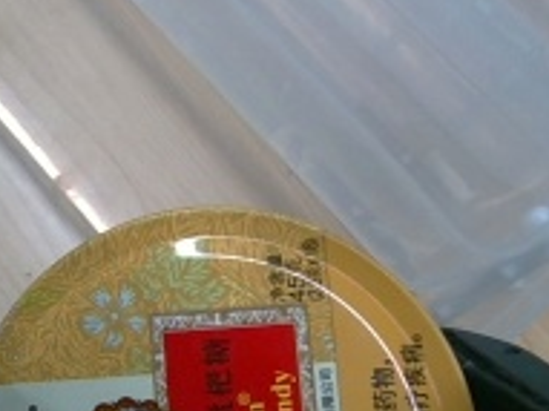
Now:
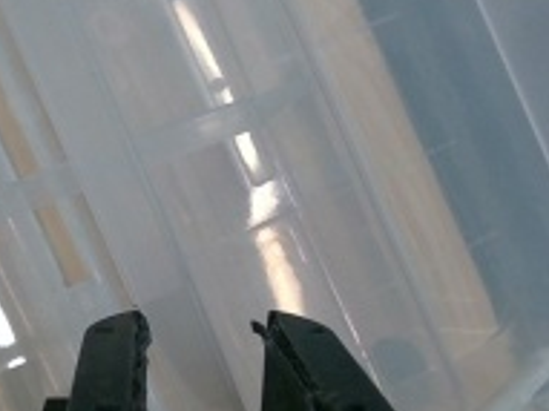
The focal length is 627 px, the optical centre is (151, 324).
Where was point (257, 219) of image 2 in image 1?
out of view
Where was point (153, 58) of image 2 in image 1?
out of view
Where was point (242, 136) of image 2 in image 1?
out of view
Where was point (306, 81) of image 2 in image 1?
out of view
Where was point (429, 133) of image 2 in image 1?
out of view
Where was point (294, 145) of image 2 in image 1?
out of view
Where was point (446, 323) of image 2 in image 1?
out of view
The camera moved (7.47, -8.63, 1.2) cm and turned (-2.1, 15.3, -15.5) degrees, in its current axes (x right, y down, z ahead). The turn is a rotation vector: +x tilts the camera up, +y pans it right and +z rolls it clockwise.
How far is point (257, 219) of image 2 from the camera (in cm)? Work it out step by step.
In image 1: out of view, so can't triangulate
Depth ≈ 31.5 cm
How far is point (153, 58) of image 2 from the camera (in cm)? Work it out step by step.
In image 1: out of view, so can't triangulate
Depth ≈ 30.7 cm
